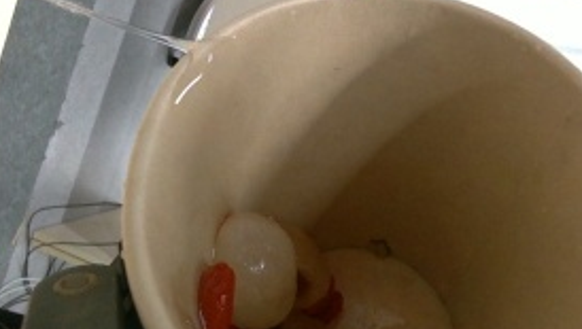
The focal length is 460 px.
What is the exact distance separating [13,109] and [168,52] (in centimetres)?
77.5

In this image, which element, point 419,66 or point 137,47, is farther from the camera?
point 137,47

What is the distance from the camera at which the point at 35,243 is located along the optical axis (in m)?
1.588

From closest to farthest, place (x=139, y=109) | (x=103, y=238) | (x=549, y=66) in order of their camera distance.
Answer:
(x=549, y=66) < (x=103, y=238) < (x=139, y=109)

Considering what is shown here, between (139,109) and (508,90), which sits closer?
(508,90)

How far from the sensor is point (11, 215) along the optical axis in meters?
1.466

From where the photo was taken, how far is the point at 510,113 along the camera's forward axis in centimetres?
8.9

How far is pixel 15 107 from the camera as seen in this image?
51.79 inches

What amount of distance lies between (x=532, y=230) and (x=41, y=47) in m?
1.467

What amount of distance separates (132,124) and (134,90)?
0.157 m

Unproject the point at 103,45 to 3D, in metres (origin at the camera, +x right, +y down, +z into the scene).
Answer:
(-0.613, -0.391, 1.552)

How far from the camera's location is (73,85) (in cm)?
149.9

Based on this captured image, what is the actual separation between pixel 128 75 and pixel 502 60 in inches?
71.38

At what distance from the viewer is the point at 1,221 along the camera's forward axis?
4.702ft

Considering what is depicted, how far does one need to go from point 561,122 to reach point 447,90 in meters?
0.025

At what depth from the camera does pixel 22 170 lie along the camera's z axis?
143.8cm

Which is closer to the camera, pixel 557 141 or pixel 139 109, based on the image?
pixel 557 141

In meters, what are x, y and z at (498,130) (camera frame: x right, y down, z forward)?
(0.043, -0.007, 0.092)

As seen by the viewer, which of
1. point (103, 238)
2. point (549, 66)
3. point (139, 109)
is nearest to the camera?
point (549, 66)

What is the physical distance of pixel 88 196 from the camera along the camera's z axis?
181.4 centimetres

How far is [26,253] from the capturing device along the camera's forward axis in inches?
62.88

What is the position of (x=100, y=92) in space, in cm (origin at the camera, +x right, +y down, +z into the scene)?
(-65.4, -25.1, 164.1)

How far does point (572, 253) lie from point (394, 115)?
5.0 cm
